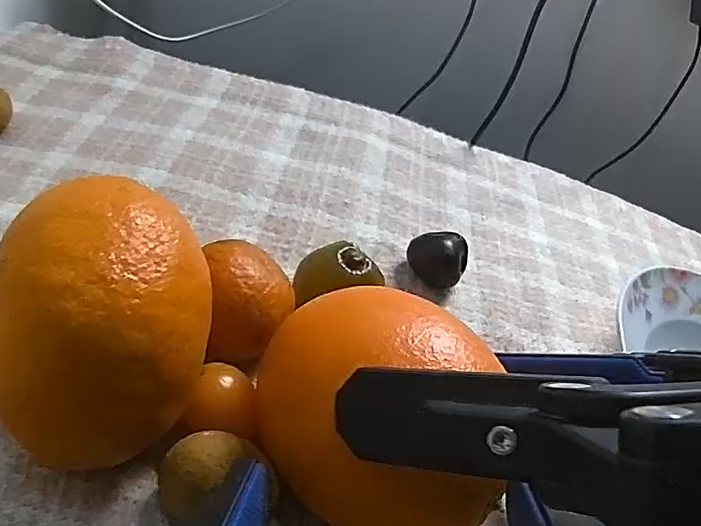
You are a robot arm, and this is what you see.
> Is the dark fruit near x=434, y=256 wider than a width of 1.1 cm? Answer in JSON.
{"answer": true}
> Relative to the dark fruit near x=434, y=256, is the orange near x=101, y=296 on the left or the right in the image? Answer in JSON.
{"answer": "left"}
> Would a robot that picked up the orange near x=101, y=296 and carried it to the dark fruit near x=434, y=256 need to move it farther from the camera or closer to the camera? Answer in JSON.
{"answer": "farther"}
